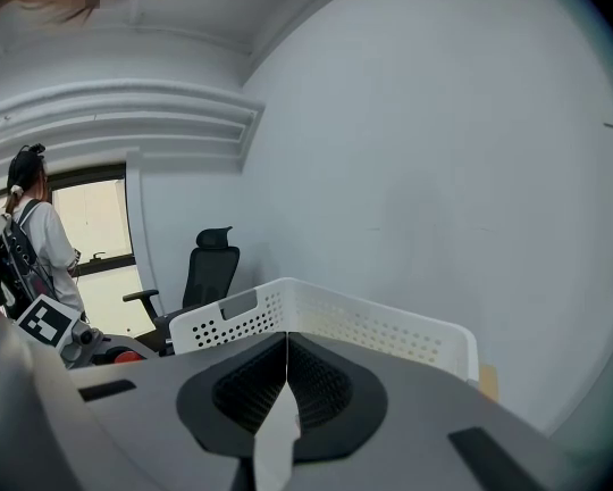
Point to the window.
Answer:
(89, 227)

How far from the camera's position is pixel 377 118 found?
0.609m

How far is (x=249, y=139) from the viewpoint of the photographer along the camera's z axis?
1.221 metres

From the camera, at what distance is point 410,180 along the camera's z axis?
0.593 metres

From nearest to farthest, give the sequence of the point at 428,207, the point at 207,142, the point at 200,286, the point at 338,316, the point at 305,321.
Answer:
the point at 338,316 < the point at 305,321 < the point at 428,207 < the point at 200,286 < the point at 207,142

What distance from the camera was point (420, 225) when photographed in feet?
1.973

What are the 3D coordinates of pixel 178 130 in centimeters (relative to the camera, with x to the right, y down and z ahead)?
(-94.5, -87.9, 94.1)

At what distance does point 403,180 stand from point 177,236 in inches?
57.81

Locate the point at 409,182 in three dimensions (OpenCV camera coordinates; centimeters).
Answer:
(40.1, -24.2, 59.8)

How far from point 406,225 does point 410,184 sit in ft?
0.523

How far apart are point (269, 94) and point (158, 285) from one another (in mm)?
1664

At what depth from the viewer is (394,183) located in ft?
2.094

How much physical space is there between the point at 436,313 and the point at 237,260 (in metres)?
1.029

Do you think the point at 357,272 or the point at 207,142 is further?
the point at 207,142

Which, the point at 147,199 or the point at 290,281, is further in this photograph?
the point at 147,199

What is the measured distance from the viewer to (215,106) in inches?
34.64

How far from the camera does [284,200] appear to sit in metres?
1.085

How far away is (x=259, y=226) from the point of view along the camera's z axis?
133.8 centimetres
